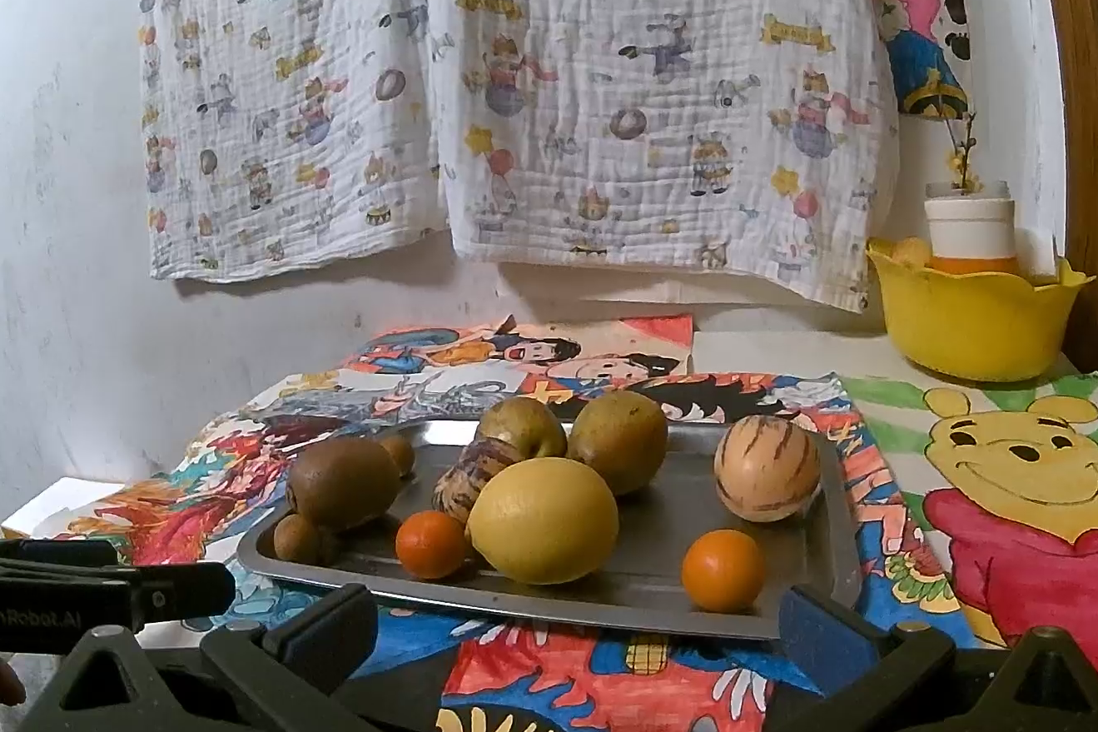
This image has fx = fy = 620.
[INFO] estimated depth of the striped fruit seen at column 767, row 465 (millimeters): 280
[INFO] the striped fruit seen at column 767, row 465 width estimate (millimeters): 51
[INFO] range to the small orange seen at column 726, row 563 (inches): 8.9
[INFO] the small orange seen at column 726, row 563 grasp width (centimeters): 3.3
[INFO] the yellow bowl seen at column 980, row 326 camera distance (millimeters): 402
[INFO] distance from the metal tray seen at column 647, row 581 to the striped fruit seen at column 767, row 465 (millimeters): 78
